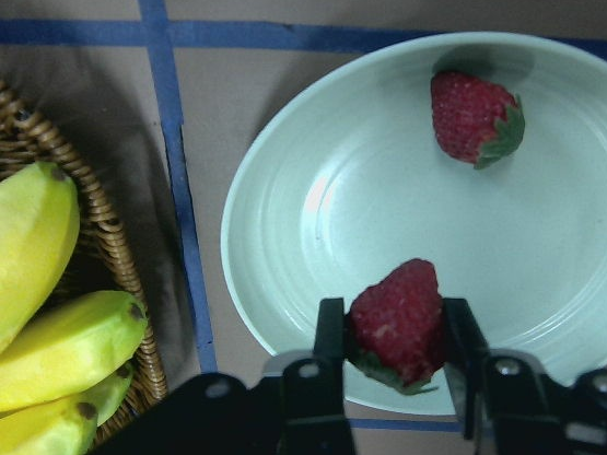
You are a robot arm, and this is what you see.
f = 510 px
Input: For a narrow frame that holds only half the photo, left or right, which half should go in so the part of the plate at [564, 242] is included?
Output: right
Input: Suppose the left side of the image were blacked out. Would the part of the plate at [564, 242] be hidden?
Output: no
